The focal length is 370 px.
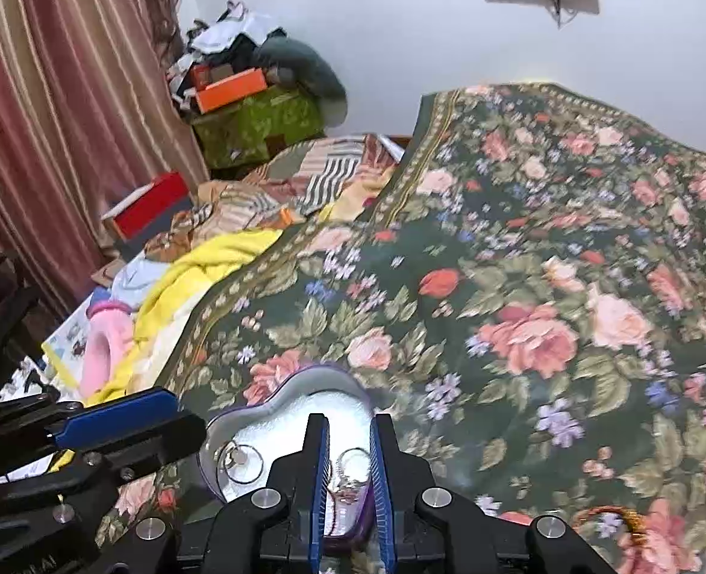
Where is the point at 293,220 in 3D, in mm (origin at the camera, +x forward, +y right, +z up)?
(443, -71, 81)

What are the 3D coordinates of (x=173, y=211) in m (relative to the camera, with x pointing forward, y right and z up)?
(1.078, -0.565, 0.257)

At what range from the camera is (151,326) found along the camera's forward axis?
437 mm

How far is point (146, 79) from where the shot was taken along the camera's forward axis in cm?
138.0

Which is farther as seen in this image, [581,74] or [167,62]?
[167,62]

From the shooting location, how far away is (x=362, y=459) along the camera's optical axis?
170 millimetres

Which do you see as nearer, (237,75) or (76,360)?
(76,360)

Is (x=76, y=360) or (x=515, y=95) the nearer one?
(x=515, y=95)

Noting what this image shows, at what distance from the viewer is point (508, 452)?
176 millimetres

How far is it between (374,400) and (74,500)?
182mm

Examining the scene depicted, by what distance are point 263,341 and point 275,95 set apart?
4.832ft

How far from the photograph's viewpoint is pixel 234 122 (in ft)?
4.642

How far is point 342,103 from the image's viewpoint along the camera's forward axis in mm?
1635

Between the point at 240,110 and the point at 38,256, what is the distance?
106.9 centimetres

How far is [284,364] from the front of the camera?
0.250m

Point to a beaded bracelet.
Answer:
(611, 518)

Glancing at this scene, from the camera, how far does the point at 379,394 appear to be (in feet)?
0.748

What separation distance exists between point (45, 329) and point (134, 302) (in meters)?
1.207
